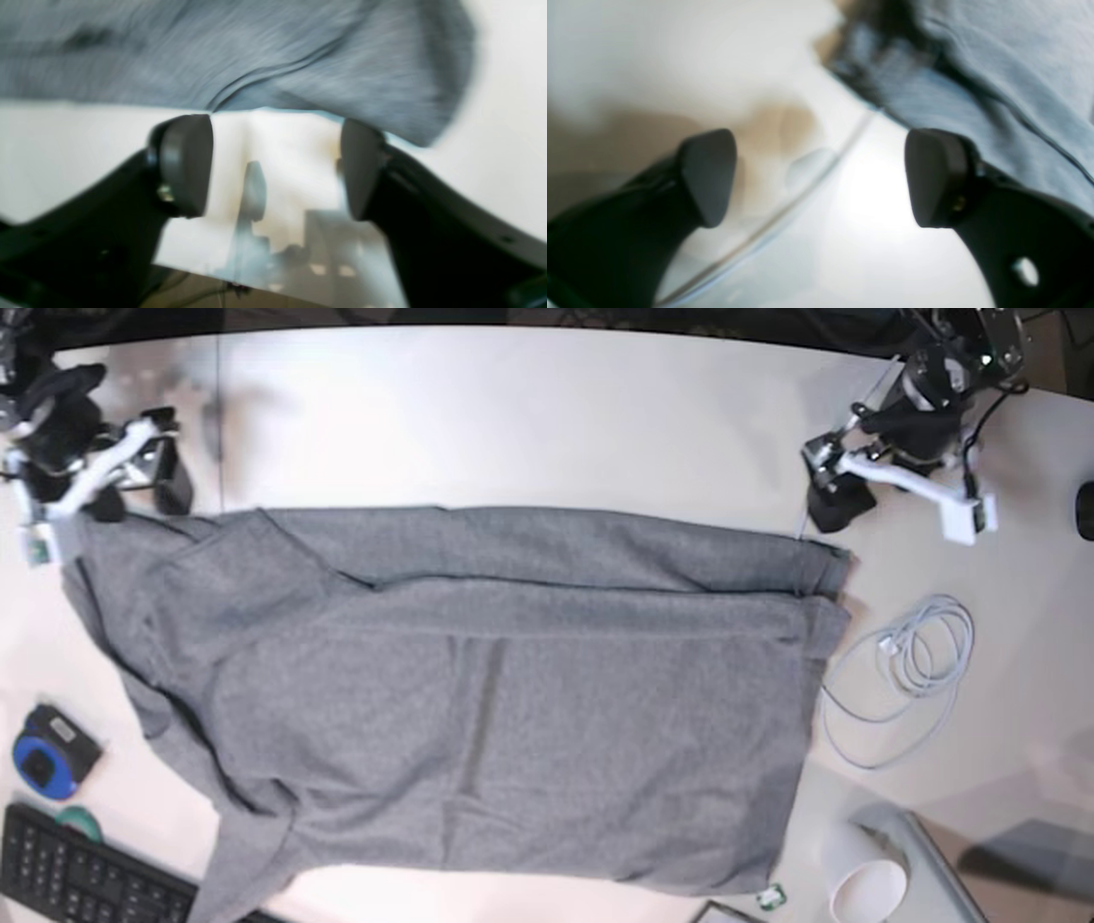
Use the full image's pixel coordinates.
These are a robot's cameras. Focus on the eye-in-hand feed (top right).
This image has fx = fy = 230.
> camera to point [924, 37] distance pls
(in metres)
0.171 metres
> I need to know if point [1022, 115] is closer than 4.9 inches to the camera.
no
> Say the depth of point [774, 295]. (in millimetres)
146 millimetres
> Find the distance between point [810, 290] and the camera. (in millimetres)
152 millimetres
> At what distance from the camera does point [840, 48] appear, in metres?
0.165 metres
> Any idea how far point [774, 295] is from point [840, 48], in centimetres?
17.2 centimetres
